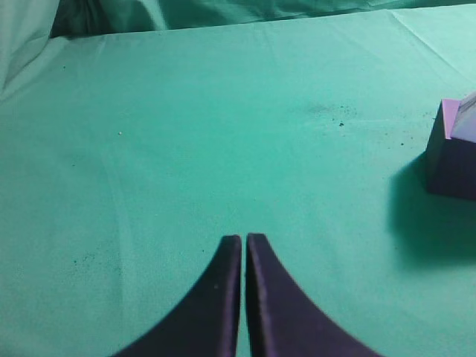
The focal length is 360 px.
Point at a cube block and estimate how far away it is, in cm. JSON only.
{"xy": [451, 166], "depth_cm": 29.8}
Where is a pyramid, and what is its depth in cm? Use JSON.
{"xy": [466, 120], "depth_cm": 29.1}
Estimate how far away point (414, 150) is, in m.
0.366
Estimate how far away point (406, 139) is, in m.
0.380
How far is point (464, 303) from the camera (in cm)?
24.1
